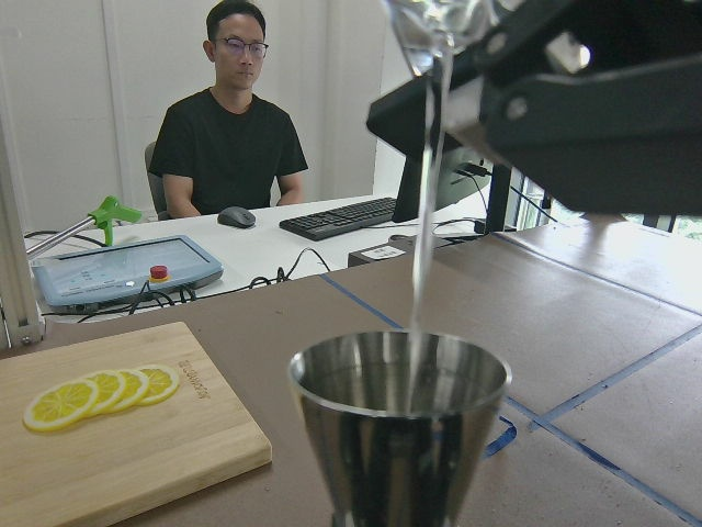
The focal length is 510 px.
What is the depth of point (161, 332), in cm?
56.2
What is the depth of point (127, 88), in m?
2.267
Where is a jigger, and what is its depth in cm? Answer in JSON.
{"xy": [398, 423], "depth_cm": 17.9}
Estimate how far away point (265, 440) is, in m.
0.413
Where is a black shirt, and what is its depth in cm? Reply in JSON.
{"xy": [233, 154], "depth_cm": 169.4}
